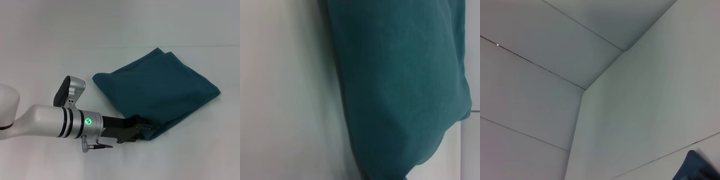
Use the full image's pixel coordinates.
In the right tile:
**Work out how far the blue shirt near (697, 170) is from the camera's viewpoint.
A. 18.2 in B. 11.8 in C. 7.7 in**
A.

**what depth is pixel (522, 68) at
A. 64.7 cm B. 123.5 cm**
B.

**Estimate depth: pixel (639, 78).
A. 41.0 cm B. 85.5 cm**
B.

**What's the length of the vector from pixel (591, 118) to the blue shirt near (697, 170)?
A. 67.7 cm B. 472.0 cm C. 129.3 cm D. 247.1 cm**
A.

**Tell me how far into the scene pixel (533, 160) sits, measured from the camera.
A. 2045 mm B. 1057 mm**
B.

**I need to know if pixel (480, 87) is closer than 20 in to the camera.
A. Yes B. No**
B.

